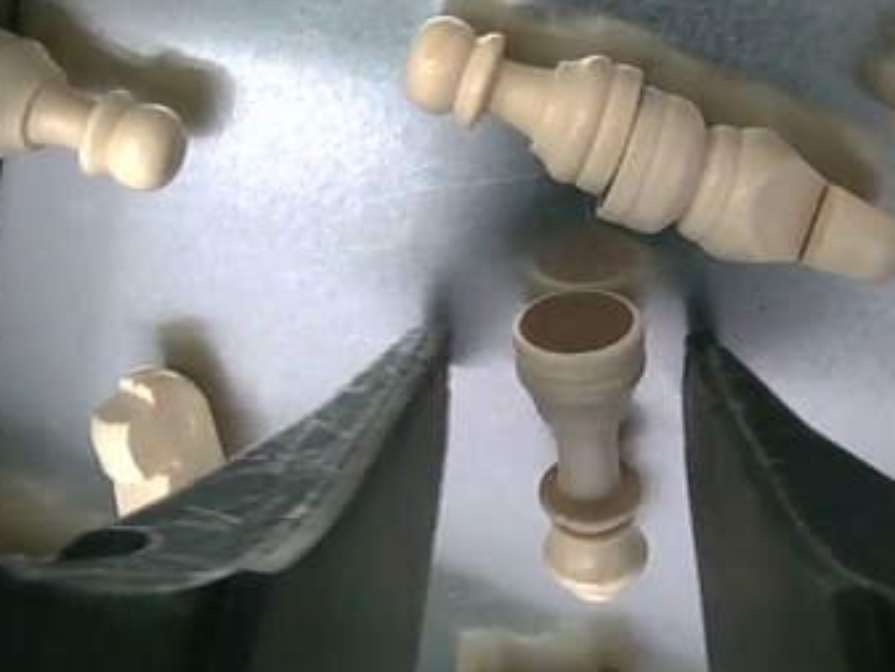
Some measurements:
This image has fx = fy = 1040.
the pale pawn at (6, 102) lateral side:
left
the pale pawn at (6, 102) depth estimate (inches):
5
